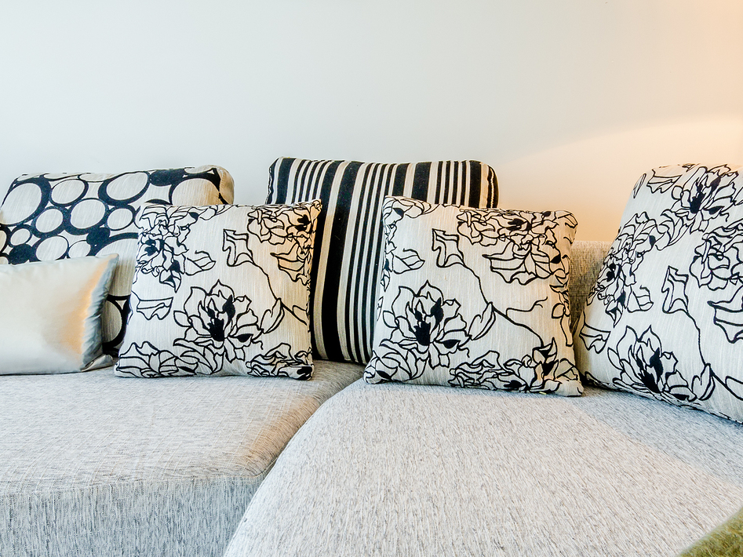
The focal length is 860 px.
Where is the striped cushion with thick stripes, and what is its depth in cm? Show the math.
Pixel: (364, 233)
Edges: (314, 348), (409, 165)
Span in the image = √((409 − 314)² + (348 − 165)²) = 206 px
Actual span ≈ 44.3 cm
Distance from the camera = focal length × actual span ÷ span in the image = 860 × 44.3 ÷ 206 = 184.9 cm
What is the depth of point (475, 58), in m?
2.193
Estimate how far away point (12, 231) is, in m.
1.881
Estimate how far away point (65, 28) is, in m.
2.292
